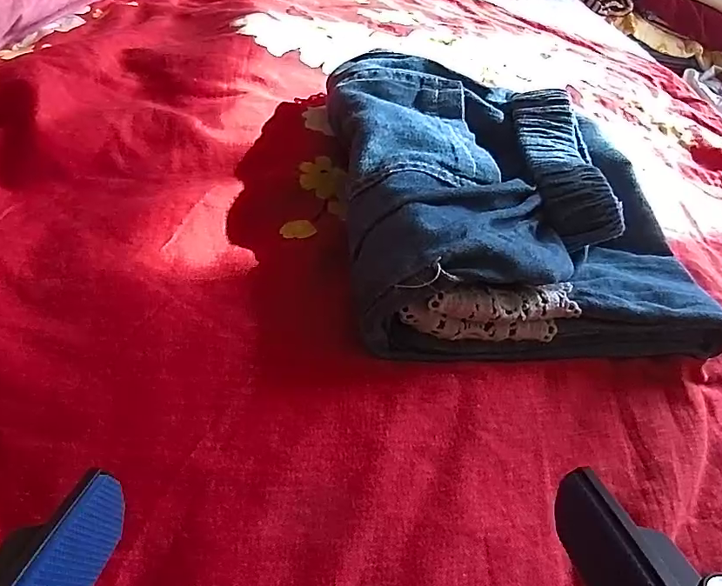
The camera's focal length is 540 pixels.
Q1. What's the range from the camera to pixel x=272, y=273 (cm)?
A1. approximately 21.5 centimetres

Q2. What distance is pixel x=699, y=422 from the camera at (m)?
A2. approximately 0.204 metres

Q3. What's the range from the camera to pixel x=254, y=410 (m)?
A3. approximately 0.171 metres

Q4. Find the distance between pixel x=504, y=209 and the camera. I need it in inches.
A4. approximately 7.9 inches

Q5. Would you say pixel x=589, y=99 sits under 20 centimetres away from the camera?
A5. no

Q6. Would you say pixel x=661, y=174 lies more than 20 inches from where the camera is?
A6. no

